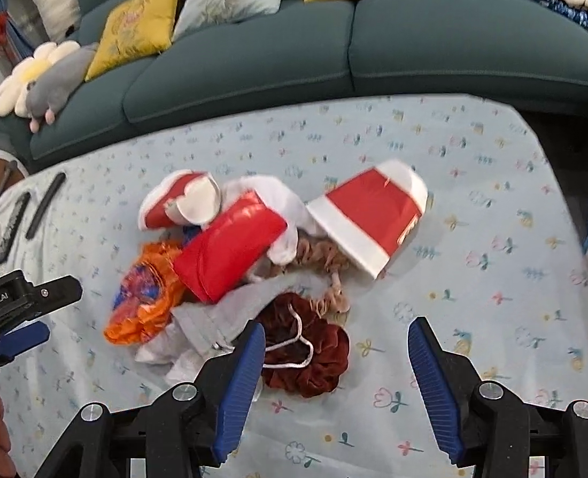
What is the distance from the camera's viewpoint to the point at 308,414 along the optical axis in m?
0.22

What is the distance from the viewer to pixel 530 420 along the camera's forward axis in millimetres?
61

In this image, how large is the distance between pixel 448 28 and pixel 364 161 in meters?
0.56

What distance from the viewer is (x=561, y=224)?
23.5cm

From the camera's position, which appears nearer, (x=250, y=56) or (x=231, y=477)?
(x=231, y=477)

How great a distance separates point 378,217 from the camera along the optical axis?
259 millimetres

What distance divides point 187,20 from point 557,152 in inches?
52.02

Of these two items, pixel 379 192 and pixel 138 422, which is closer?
pixel 138 422

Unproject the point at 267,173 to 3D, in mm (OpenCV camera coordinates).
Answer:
(-32, -75, 374)

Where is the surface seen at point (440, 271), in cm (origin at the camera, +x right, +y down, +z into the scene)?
(11.8, 2.7, 25.1)

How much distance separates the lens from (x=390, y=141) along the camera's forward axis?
13.88 inches

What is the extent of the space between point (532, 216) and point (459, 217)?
73 millimetres

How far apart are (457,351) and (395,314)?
57 millimetres

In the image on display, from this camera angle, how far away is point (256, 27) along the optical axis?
81.7 cm

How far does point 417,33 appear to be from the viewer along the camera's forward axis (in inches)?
24.60

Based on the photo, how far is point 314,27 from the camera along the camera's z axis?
74.2 centimetres

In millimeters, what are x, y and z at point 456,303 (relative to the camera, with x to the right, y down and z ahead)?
(125, 50, 232)

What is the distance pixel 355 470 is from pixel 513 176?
305mm

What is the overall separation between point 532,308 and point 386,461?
16.2cm

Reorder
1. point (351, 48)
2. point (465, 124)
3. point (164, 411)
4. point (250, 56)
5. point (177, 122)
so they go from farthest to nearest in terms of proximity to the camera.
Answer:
point (177, 122) > point (250, 56) > point (351, 48) > point (465, 124) > point (164, 411)

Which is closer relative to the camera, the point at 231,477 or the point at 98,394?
the point at 231,477

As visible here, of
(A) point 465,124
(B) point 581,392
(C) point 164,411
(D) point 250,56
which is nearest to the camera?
(C) point 164,411

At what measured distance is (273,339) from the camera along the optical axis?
228 millimetres
